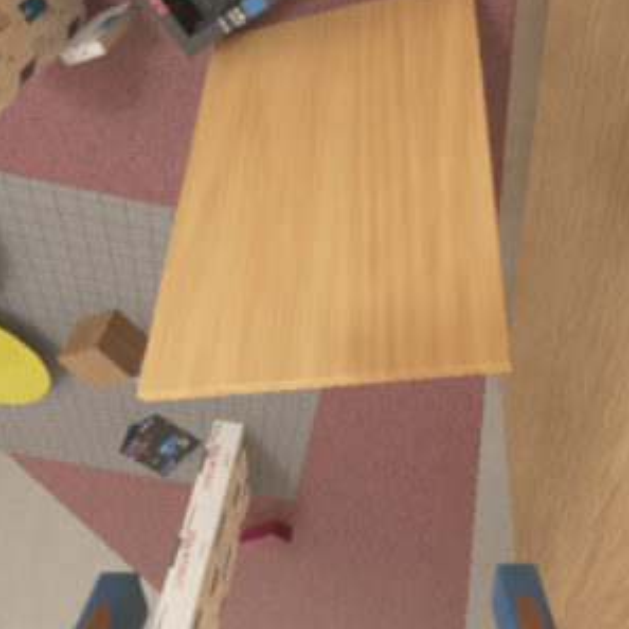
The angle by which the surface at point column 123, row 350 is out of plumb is 0 deg.
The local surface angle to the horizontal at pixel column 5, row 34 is 90 deg.
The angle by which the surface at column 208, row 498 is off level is 90 deg.
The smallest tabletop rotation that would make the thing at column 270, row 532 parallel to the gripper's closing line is 40 deg.
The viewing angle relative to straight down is 48 deg.
